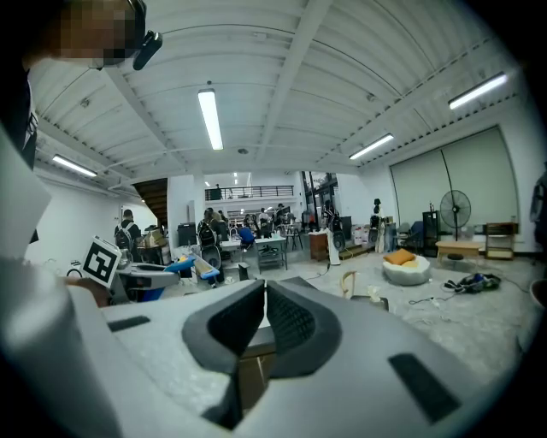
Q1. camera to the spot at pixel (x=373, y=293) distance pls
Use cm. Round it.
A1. Looks like 75 cm.

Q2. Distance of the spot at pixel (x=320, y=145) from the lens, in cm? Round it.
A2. 274 cm.

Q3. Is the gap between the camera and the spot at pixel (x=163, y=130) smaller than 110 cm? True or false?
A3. False

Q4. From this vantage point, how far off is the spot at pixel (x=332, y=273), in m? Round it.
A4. I'd say 2.42 m.

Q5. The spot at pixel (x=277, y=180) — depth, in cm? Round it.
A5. 596 cm from the camera.

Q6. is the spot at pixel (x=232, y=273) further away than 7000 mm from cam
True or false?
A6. False

